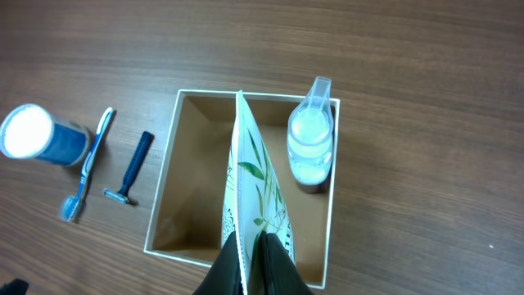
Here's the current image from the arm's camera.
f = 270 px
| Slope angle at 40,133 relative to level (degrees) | 6 deg |
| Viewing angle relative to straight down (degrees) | 17 deg |
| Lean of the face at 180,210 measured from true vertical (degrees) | 2 deg |
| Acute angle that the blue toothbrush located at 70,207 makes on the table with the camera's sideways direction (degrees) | 71 deg |
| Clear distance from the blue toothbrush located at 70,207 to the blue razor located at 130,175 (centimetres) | 3.6 cm |
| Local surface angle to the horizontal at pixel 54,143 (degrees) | 88 deg |
